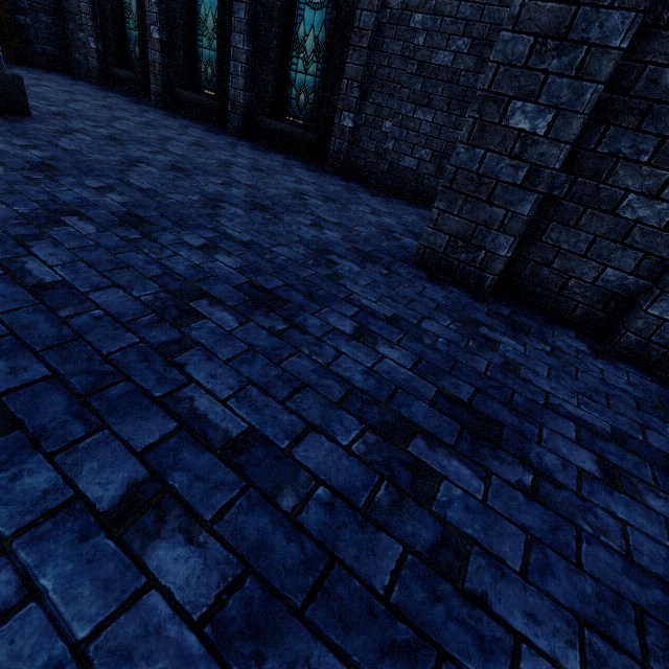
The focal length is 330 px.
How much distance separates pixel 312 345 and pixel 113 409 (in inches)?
40.0

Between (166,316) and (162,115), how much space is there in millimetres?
8740

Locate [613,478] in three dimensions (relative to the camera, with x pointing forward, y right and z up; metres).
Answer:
(1.66, 1.39, -0.72)

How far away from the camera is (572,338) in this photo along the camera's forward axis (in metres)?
2.95

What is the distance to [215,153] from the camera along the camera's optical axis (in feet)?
19.4

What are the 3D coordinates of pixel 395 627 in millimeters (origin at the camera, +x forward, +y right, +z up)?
(969, 177, -850)

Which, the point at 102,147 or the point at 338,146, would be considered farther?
the point at 338,146

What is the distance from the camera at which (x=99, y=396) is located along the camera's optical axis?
4.48 feet

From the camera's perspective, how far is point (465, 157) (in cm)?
292

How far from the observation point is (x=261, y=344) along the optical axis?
1.88 meters

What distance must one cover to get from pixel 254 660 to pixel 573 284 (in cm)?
352

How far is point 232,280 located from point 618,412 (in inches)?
107

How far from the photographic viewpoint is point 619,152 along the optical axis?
8.53 ft

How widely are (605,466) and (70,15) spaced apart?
51.9 feet

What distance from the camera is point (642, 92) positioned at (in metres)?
2.42

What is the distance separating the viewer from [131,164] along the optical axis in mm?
4137

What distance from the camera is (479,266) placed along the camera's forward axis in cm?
318

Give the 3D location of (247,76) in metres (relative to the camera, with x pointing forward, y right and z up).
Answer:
(7.50, -1.96, 5.78)

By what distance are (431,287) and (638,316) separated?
163 centimetres

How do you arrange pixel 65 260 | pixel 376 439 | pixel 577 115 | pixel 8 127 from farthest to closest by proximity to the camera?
pixel 8 127 → pixel 577 115 → pixel 65 260 → pixel 376 439

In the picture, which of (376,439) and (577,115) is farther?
(577,115)

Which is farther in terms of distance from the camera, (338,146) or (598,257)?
(338,146)

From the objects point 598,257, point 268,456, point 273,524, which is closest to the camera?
point 273,524
